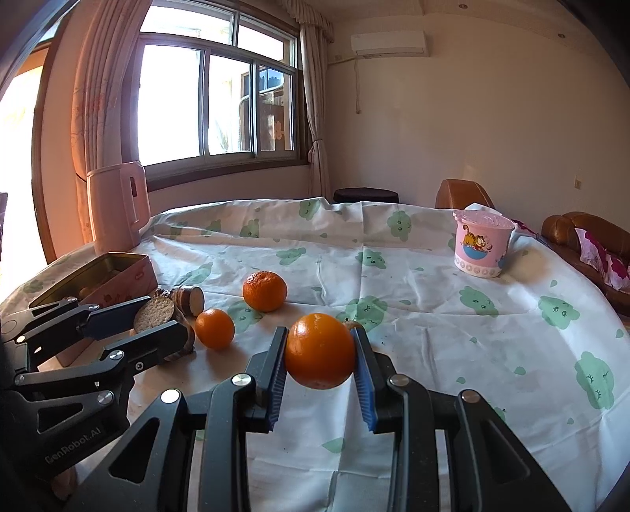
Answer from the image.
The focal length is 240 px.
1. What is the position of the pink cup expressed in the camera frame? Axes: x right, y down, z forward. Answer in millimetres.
(228, -47, 276)
